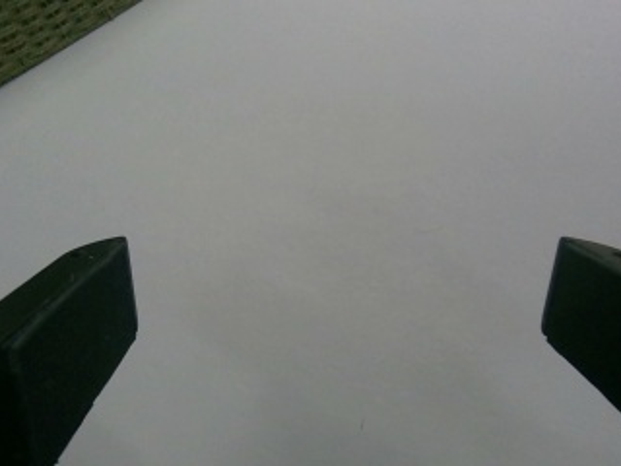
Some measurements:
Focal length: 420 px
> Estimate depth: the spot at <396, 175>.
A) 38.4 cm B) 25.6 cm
B
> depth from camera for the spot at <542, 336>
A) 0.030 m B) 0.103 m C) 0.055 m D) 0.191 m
D
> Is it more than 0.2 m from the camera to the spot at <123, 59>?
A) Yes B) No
A
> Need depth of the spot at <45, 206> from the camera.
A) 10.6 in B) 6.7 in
A
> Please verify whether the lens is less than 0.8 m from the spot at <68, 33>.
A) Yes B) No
A
